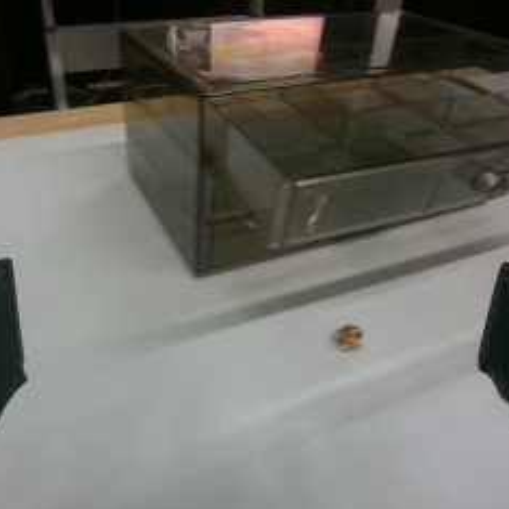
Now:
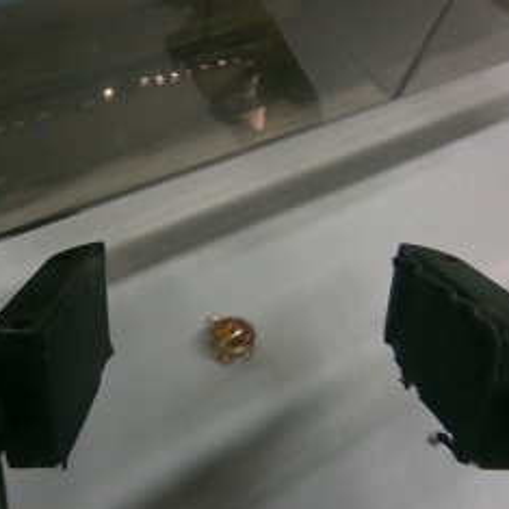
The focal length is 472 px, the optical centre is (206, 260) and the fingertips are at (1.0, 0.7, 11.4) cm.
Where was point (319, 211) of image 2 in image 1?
[389, 287]
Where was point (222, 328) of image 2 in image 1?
[344, 330]
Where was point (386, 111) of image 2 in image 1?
[416, 232]
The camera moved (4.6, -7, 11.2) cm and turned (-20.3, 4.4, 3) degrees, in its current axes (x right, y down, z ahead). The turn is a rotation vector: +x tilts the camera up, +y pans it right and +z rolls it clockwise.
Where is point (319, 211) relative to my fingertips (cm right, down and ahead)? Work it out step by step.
Match in image 1: (389, 287)
Lens distortion: small
Without the rotation = (389, 287) rotated by (20.3, -4.4, -3) degrees = (352, 108)
Disparity in y = 108 - 211 = -103 px
Pixels from centre = 108 - 260 = -152 px
Depth = (focal length * move down - pixels from centre * move ahead) / disparity = (472 * (-7) - (-152) * 11.2) / (-103) = (-3304 - (-1702.4)) / (-103) = -1601.6 / (-103) = 15.5 cm
Right of the camera = (x - centre x) * depth / focal length = (319 - 206) * 15.5 / 472 = 3.7 cm
Down from the camera = (y - centre y) * depth / focal length = (211 - 260) * 15.5 / 472 = -1.6 cm
From the fingertips = (right, down, depth) - fingertips = (3.7, -1.6, 15.5) - (1.0, 0.7, 11.4) = (2.7, -2.3, 4.1) cm
Would closing now pinch that exact spot? no
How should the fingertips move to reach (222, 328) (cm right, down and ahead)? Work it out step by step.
Match in image 1: (344, 330)
Lens distortion: small
Without the rotation = (344, 330) rotated by (20.3, -4.4, -3) degrees = (306, 155)
Disparity in y = 155 - 328 = -173 px
Pixels from centre = 155 - 260 = -105 px
Depth = (focal length * move down - pixels from centre * move ahead) / disparity = (472 * (-7) - (-105) * 11.2) / (-173) = (-3304 - (-1176)) / (-173) = -2128 / (-173) = 12.3 cm
Right of the camera = (x - centre x) * depth / focal length = (222 - 206) * 12.3 / 472 = 0.4 cm
Down from the camera = (y - centre y) * depth / focal length = (328 - 260) * 12.3 / 472 = 1.8 cm
From the fingertips = (right, down, depth) - fingertips = (0.4, 1.8, 12.3) - (1.0, 0.7, 11.4) = (-0.6, 1.1, 0.9) cm
Would closing now pinch that exact spot? maybe
